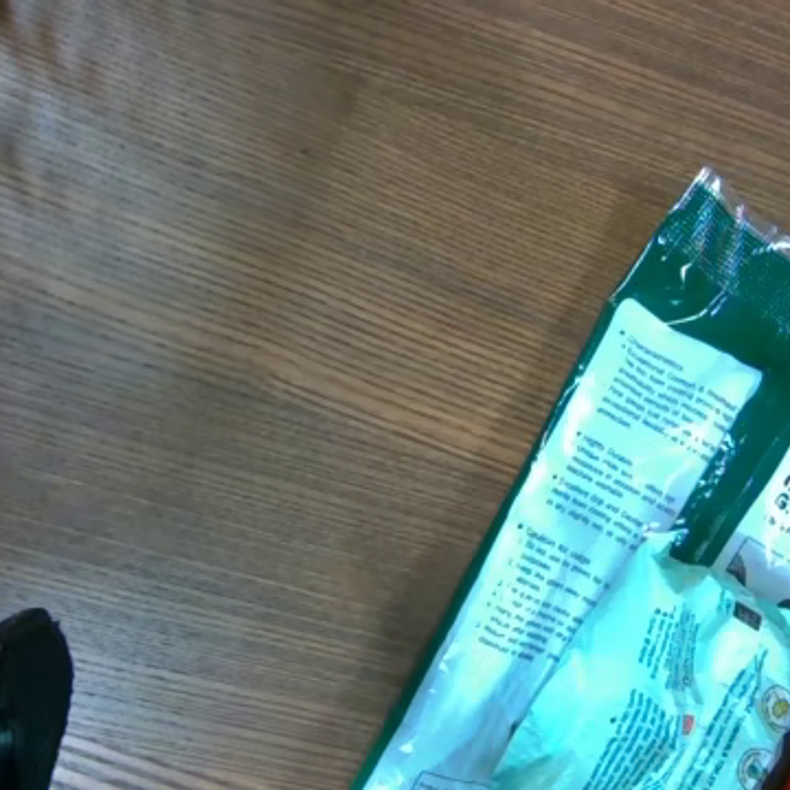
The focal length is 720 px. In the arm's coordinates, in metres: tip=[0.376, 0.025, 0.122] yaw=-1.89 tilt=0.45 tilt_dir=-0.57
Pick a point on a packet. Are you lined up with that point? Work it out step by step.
Packet: pixel (751, 374)
Going straight down, the gripper lands at: (418, 491)
Offset right in the picture ~ 0.105 m
Offset up in the picture ~ 0.039 m
Picture right, in the arm's axes = (cos(yaw), sin(yaw)) = (cos(-1.89), sin(-1.89)) = (-0.314, -0.949)
Picture up, in the arm's axes = (-sin(yaw), cos(yaw)) = (0.949, -0.314)
Move = offset right * picture right + offset up * picture up = 0.105 * (-0.314, -0.949) + 0.039 * (0.949, -0.314) = (0.004, -0.112) m
New position = tip + move = (0.376, 0.025) + (0.004, -0.112) = (0.380, -0.087) m
Length of the move = sqrt(0.004**2 + (-0.112)**2) = 0.112 m
Lined up (within 0.02 m)? 0.112 >= 0.02, so no
